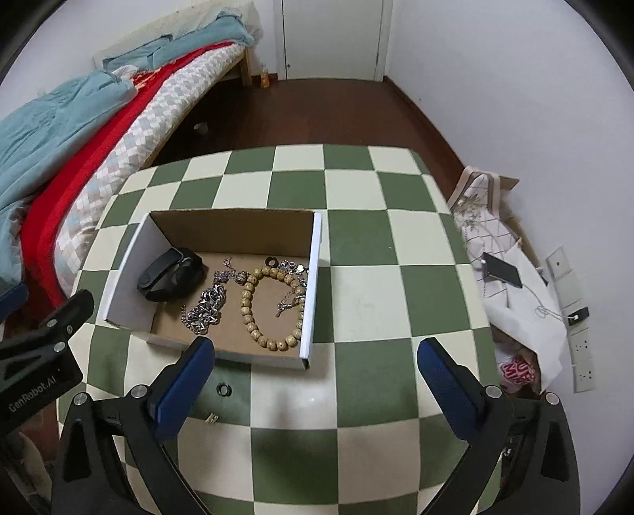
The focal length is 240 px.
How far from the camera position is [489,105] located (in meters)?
0.636

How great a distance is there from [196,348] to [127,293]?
0.149 m

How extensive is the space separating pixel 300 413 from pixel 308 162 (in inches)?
12.64

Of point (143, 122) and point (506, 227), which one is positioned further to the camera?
point (506, 227)

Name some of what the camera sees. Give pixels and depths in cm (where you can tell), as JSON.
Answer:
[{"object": "small dark ring", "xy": [223, 390]}, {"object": "black wristband", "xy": [170, 279], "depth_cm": 20.3}, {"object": "tangled silver chain", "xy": [206, 309]}, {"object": "green-and-cream checked table", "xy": [356, 246], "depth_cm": 26.6}, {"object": "dark phone", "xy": [501, 275], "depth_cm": 50.6}, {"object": "white door", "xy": [333, 35]}]

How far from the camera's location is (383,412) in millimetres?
183

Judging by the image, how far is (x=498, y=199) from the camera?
0.595 meters

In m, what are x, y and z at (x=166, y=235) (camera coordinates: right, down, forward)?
(-0.165, -0.038, 0.233)

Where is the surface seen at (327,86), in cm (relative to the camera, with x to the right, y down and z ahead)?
(9.5, -146.2, 155.3)

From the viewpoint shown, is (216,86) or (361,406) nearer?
(361,406)

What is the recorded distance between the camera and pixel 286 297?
0.766 feet

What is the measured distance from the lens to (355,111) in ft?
4.275

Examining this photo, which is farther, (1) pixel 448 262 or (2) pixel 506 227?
(2) pixel 506 227

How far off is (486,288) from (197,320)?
63.5 centimetres

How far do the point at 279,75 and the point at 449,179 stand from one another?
1.673 meters

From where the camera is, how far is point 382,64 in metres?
1.510

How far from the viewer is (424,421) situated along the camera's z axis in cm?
17.6

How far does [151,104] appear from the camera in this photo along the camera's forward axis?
1.645 feet
